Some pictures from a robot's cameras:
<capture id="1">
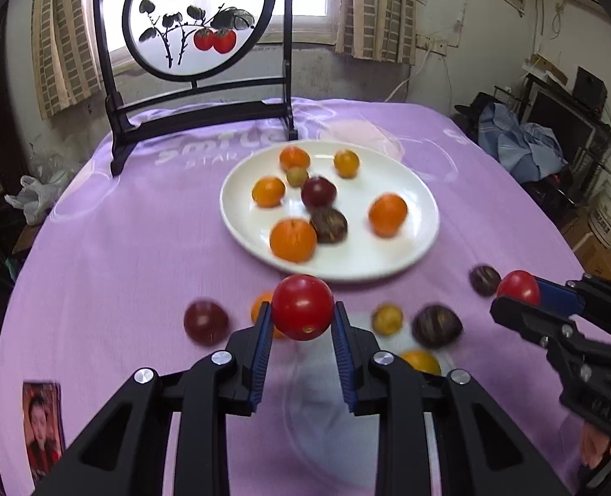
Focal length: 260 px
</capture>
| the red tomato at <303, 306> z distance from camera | 10.4 cm |
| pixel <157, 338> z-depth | 19.4 cm |
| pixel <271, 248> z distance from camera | 23.4 cm |
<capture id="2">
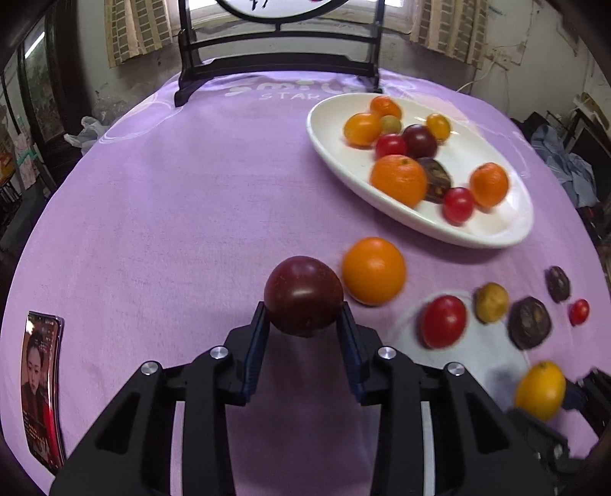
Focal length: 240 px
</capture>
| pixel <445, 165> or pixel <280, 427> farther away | Pixel <445, 165> |
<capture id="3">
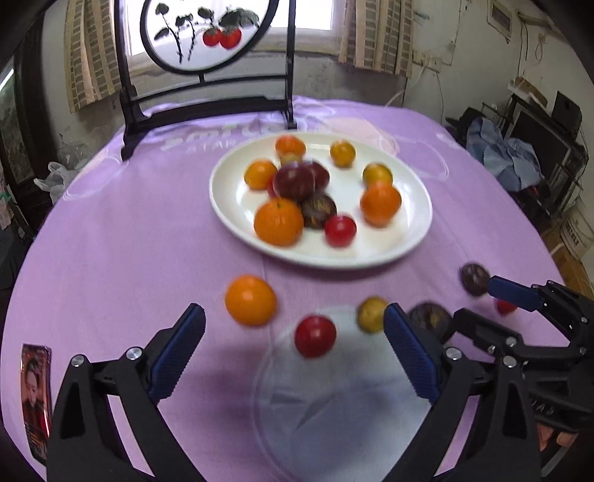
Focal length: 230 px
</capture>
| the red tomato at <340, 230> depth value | 19.6 cm |
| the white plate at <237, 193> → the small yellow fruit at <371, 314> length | 19.3 cm |
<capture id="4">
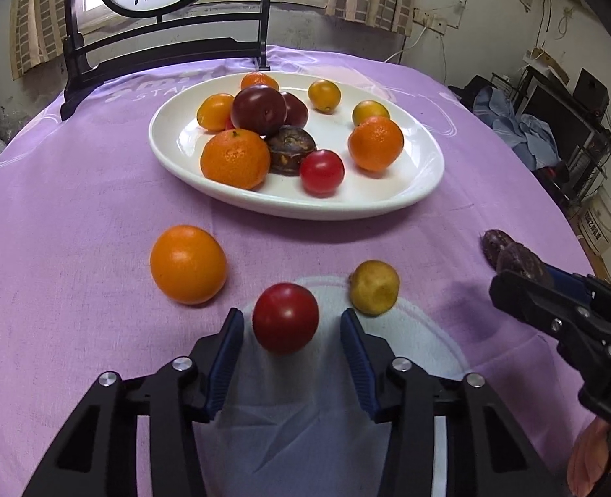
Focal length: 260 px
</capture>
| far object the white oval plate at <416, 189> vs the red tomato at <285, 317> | The white oval plate |
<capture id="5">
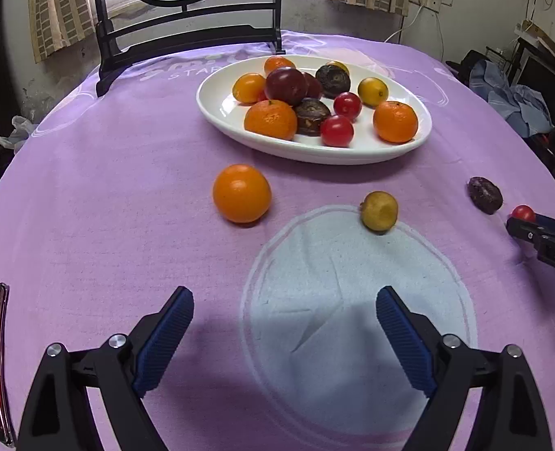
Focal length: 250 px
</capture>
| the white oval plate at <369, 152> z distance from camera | 16.1 cm |
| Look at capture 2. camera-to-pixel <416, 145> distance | 18.1 cm |
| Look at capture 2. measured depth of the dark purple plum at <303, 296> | 9.9 cm |
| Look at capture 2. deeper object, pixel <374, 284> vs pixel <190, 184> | Pixel <190, 184> |
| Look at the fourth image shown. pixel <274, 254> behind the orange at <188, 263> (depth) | 4.3 cm |
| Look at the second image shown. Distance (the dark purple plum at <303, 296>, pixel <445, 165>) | 22.8 cm |
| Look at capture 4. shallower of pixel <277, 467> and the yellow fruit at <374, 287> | Pixel <277, 467> |
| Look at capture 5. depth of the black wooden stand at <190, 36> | 35.2 cm |
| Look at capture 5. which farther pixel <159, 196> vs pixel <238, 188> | Pixel <159, 196> |
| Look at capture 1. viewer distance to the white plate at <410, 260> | 21.7 cm |
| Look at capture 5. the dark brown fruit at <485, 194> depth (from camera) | 17.4 cm |
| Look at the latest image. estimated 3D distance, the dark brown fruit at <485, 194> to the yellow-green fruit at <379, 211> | 13.1 cm |
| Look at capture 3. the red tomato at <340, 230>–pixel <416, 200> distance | 12.4 cm |
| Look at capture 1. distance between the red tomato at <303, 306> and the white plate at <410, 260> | 14.8 cm |
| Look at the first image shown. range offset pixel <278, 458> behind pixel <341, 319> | 3.7 cm |
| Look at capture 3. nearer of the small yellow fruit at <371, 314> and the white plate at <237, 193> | The small yellow fruit |
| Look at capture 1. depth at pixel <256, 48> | 77.9 cm |
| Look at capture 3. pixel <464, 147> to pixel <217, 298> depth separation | 62.2 cm |
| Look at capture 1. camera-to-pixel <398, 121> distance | 49.4 cm |
